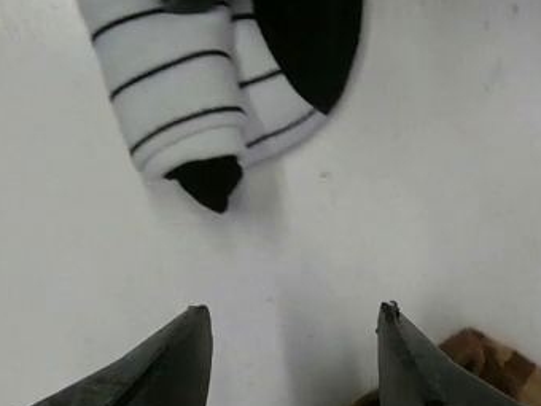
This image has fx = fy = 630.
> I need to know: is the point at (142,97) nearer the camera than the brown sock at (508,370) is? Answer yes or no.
yes
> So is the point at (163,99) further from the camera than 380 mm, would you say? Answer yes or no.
no
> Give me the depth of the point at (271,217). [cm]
Somewhere near 20.5 cm.
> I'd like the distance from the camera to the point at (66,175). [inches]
Maybe 8.1 in.
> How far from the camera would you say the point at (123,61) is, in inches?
About 6.7 in.
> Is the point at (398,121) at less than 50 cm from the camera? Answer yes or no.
yes
